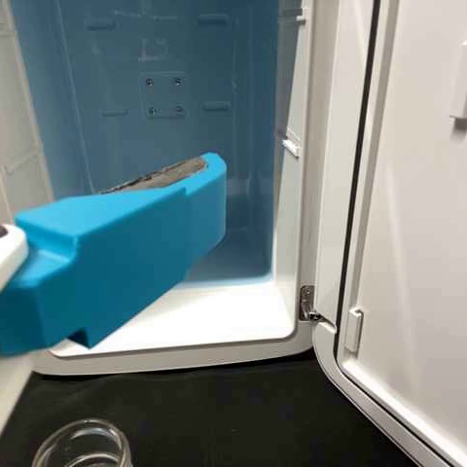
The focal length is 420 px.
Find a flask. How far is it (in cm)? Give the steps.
Location: (86, 445)
Opposite edges: (43, 442), (127, 442)
Apparent size = 127 − 43 = 84 px
Real size ≈ 5.6 cm
Distance = focal length × real size ÷ apparent size = 420 × 5.6 ÷ 84 = 28.0 cm
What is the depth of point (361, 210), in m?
0.267
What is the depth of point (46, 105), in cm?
35.4
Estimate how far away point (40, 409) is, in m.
0.335
